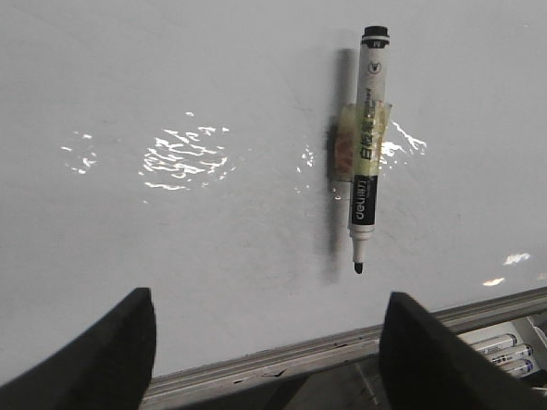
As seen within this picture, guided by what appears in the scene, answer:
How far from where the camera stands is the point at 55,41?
0.187 meters

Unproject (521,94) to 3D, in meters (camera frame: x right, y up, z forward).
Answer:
(0.172, 0.076, 0.317)

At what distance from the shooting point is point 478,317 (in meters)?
0.336

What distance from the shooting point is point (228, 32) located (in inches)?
8.59

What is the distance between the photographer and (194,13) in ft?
0.689

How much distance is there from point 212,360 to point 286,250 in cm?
7.0

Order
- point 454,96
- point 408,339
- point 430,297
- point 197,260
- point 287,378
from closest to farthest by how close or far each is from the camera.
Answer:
point 408,339 < point 197,260 < point 287,378 < point 454,96 < point 430,297

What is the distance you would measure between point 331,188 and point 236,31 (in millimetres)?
100

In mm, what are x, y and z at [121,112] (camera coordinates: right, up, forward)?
(-68, 41, 203)

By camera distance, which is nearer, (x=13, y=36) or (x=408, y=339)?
(x=408, y=339)

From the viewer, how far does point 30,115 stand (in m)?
0.188

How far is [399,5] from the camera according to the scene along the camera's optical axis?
10.19 inches

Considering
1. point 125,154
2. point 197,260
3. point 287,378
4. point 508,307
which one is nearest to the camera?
point 125,154

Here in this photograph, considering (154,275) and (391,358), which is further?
(154,275)

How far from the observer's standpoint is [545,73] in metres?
0.325

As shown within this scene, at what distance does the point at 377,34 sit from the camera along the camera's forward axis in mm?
235

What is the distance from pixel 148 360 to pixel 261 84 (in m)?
0.160

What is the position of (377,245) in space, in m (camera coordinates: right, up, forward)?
(0.064, -0.025, 0.283)

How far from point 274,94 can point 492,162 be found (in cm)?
17.3

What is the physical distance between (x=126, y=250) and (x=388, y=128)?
163mm

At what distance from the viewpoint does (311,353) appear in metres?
0.274

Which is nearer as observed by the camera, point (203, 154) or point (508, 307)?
point (203, 154)

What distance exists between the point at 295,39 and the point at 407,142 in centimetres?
9.6
